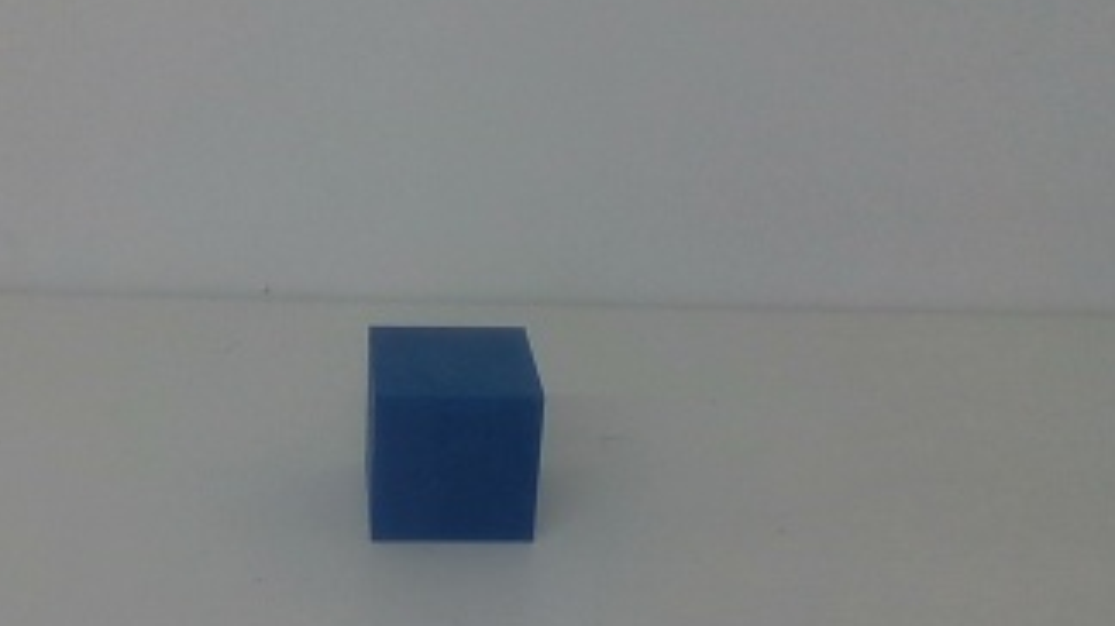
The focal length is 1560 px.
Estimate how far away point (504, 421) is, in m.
0.469
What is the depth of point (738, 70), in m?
0.611
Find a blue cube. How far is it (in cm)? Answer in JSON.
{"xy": [455, 428], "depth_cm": 47.0}
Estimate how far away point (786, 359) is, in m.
0.618
